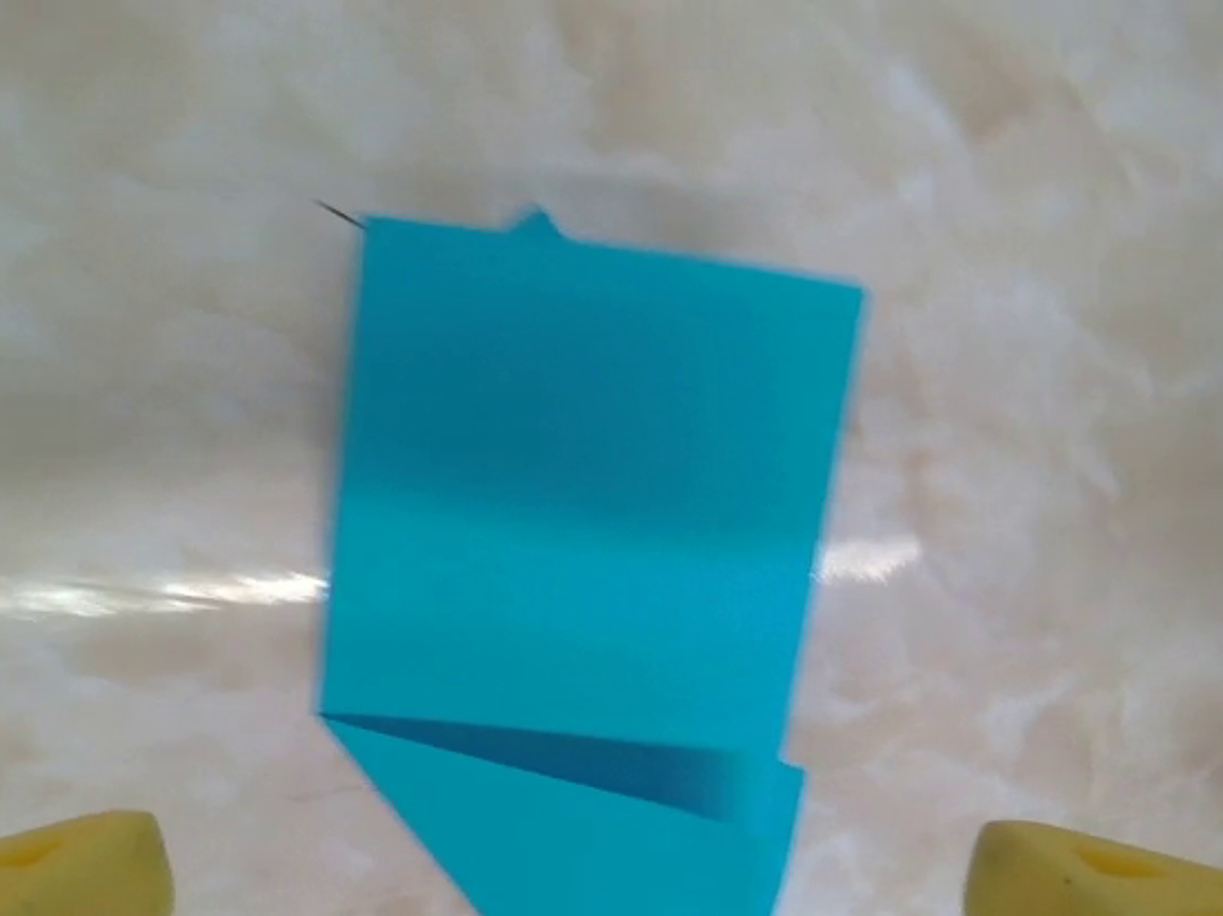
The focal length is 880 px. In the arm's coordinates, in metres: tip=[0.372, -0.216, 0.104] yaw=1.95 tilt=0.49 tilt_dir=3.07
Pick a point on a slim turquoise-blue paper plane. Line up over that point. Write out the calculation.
Slim turquoise-blue paper plane: pixel (592, 427)
Going straight down, the gripper lands at: (465, 696)
Gap right in the picture ≈ 0.026 m
Gap up in the picture ≈ 0.057 m
Picture right, in the arm's axes = (cos(yaw), sin(yaw)) = (cos(1.95), sin(1.95)) = (-0.370, 0.929)
Picture up, in the arm's axes = (-sin(yaw), cos(yaw)) = (-0.929, -0.370)
Move = gap right × picture right + gap up × picture up = 0.026 × (-0.370, 0.929) + 0.057 × (-0.929, -0.370) = (-0.063, 0.003) m
New position = tip + move = (0.372, -0.216) + (-0.063, 0.003) = (0.309, -0.213) m
Distance to move = √((-0.063)² + 0.003²) = 0.063 m
Lined up already (within 0.02 m)? 0.063 ≥ 0.02, so no
